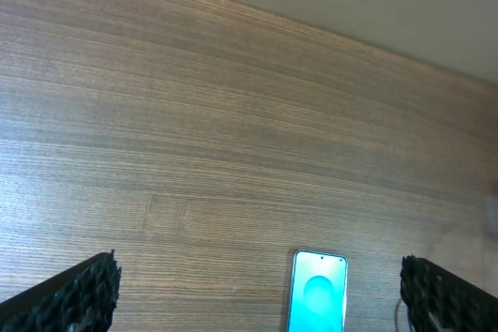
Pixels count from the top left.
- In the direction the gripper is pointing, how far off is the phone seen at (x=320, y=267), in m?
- About 0.201 m
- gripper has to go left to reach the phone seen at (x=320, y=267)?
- No
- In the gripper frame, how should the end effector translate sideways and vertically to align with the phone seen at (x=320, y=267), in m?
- Right: 0.065 m, down: 0.199 m
